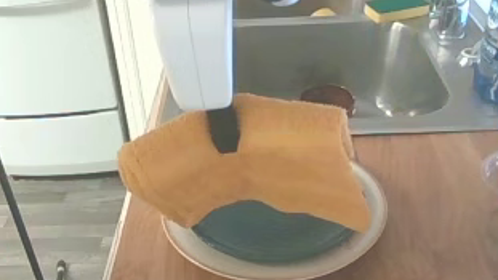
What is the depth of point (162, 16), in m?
0.385
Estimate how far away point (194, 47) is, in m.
0.388
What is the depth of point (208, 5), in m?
0.380
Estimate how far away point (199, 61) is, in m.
0.392
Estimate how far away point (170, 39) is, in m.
0.388
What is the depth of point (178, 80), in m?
0.400
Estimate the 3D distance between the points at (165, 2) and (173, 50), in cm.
3.0
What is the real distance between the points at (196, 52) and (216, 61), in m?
0.014
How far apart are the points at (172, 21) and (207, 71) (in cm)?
3.8
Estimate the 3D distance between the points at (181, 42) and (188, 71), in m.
0.019
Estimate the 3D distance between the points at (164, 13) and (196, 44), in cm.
2.7
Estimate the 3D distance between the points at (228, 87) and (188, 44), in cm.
3.8
